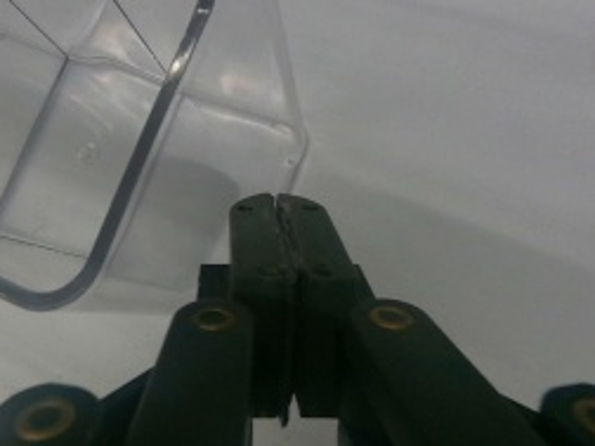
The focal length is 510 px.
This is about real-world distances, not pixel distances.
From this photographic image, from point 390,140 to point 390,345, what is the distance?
81 millimetres

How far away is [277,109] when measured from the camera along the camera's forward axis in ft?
0.470

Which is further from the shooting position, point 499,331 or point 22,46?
point 22,46

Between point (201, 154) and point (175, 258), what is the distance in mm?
30

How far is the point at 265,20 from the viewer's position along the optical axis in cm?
14.7

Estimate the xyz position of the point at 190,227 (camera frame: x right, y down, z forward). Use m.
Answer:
(-0.029, 0.001, 0.133)

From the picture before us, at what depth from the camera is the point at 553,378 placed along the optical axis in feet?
0.409

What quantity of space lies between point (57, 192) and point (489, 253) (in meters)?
0.121

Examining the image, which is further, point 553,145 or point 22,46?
point 22,46

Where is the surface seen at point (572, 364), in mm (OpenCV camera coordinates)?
(61, 32, 125)

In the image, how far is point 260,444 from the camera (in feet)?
0.419

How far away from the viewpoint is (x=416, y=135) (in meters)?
0.139

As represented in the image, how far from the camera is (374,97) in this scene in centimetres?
14.2

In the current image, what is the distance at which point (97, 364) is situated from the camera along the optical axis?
0.447ft

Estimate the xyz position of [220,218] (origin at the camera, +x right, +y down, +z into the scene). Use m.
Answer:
(-0.020, -0.001, 0.131)

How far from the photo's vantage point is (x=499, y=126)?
0.137m

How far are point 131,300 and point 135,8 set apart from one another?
0.093 meters

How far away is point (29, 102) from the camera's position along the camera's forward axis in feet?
0.509

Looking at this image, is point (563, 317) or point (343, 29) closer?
point (563, 317)
